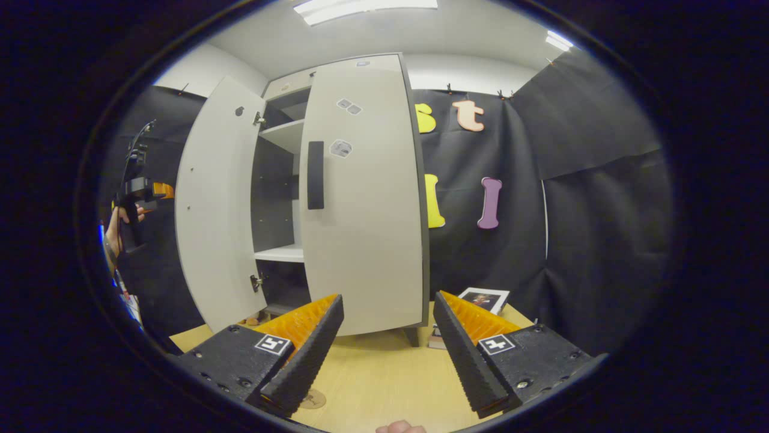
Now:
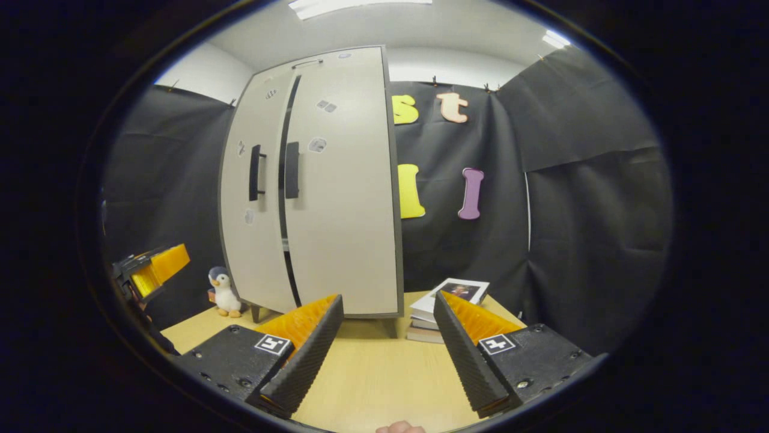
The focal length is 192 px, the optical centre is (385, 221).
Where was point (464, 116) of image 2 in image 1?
[480, 125]
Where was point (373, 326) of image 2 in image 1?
[397, 336]
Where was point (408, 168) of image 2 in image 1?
[429, 178]
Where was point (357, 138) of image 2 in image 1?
[384, 148]
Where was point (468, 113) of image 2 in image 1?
[484, 121]
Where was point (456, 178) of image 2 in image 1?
[475, 187]
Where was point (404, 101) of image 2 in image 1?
[421, 110]
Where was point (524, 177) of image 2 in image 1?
[541, 185]
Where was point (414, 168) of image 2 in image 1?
[434, 178]
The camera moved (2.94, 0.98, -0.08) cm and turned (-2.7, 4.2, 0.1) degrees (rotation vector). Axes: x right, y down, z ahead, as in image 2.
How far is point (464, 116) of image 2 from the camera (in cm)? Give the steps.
In image 1: (480, 125)
Lens distortion: too large to triangulate
Depth: about 87.9 cm
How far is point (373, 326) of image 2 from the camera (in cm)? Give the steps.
In image 1: (397, 336)
Lens distortion: too large to triangulate
Depth: about 52.9 cm
